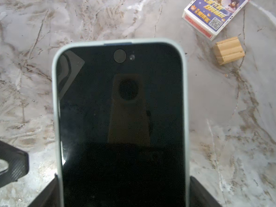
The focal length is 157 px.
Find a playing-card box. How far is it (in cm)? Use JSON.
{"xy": [218, 3], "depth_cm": 23.0}
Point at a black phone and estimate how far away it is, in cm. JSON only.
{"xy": [122, 127], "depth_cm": 8.7}
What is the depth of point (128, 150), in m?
0.087
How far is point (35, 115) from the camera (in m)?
0.255
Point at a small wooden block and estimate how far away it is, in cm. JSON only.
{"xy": [227, 50], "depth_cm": 22.1}
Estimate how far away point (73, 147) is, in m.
0.087
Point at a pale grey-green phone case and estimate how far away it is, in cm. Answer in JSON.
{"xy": [56, 102], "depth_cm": 8.6}
